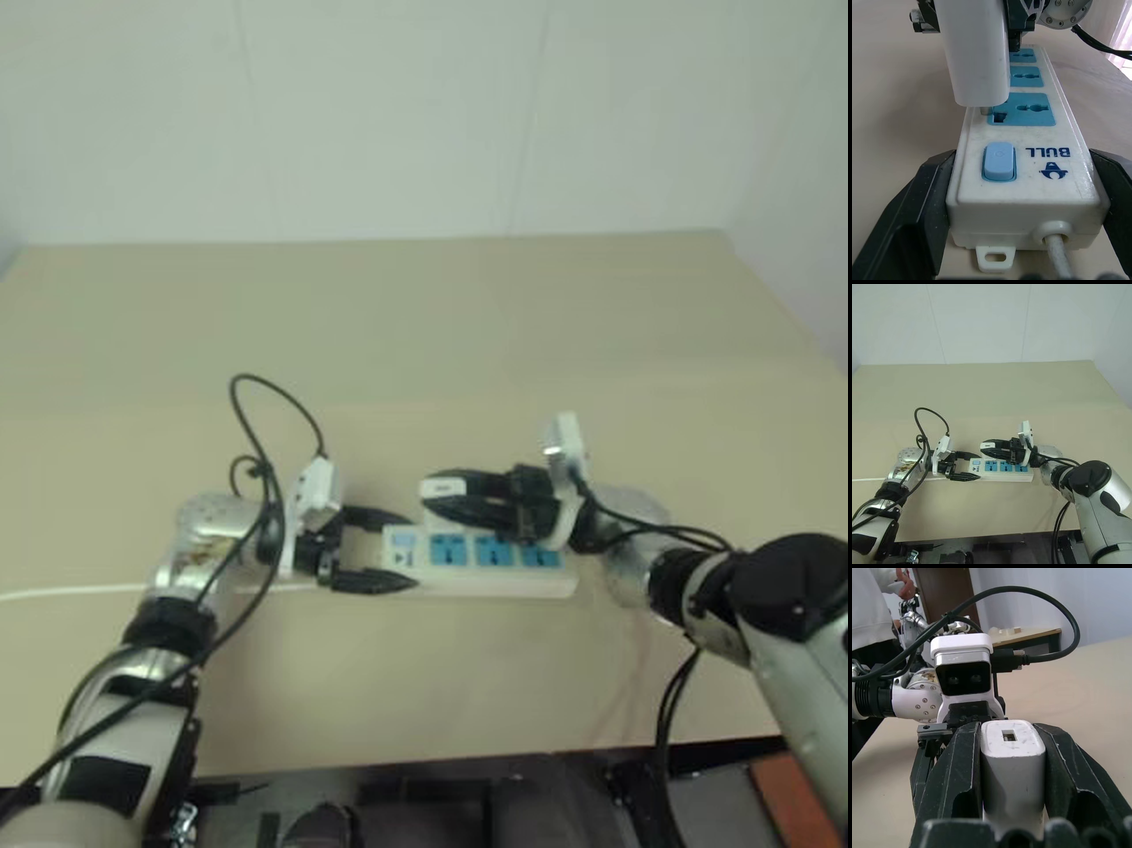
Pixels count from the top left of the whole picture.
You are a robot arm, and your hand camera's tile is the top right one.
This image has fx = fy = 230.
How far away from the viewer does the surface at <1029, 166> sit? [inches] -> 3.5 in
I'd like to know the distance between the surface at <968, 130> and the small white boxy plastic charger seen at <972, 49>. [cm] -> 4.1 cm
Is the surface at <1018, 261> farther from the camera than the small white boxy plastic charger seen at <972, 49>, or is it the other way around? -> the surface at <1018, 261>
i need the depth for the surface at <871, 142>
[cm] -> 14.4 cm
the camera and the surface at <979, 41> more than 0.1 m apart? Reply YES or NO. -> NO
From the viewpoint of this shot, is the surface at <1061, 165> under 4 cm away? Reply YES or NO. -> NO
